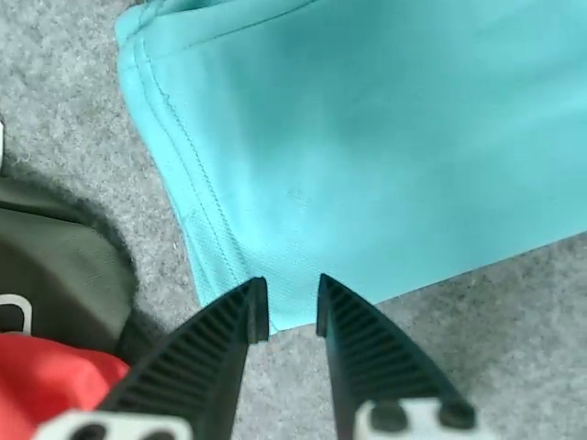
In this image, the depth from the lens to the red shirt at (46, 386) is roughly 170 millimeters.
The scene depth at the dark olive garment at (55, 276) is 184 millimeters.
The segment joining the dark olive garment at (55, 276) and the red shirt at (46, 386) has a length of 46 millimeters.
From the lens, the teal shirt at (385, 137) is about 185 millimeters away.
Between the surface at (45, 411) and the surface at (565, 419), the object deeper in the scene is the surface at (565, 419).
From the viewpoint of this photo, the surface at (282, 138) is 187 millimeters away.
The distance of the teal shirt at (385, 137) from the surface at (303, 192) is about 44 millimeters.
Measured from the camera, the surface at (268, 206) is 196 millimeters away.
